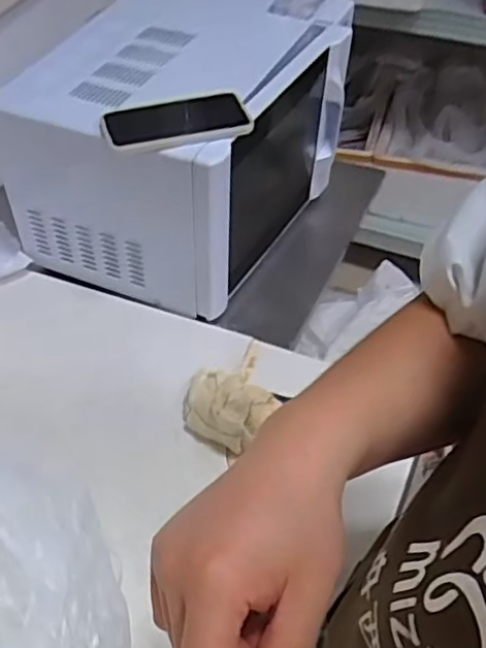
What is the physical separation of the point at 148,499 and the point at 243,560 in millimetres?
470

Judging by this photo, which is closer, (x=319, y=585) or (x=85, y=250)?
(x=319, y=585)

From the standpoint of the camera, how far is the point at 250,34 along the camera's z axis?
0.946 meters

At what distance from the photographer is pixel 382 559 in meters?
0.363

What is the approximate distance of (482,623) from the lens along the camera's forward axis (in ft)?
0.875

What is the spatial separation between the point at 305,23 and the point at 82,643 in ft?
2.759

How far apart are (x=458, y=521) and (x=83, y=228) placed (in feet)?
2.270

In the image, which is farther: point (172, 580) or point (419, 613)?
point (419, 613)

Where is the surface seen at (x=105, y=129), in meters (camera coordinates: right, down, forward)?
(-0.159, -0.213, 0.766)

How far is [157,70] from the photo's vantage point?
0.861 m

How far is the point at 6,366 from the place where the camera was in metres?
0.823

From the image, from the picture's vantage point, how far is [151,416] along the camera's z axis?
0.783 meters

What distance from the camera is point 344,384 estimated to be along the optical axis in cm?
36.7

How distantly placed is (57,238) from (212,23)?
1.169 ft

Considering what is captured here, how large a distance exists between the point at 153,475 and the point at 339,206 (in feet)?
1.939

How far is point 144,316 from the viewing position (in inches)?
36.54

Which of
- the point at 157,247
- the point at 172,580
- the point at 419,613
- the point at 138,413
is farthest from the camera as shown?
the point at 157,247

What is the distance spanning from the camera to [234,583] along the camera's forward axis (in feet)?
0.838

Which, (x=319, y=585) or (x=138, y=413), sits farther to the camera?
(x=138, y=413)

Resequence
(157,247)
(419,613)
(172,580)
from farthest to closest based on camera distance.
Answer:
(157,247) > (419,613) > (172,580)

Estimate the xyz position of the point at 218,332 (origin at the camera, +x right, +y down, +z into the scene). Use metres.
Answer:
(-0.037, 0.018, 0.898)

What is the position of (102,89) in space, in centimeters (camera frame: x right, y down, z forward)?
(-17.8, -28.2, 84.7)

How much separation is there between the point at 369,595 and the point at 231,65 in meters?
0.734
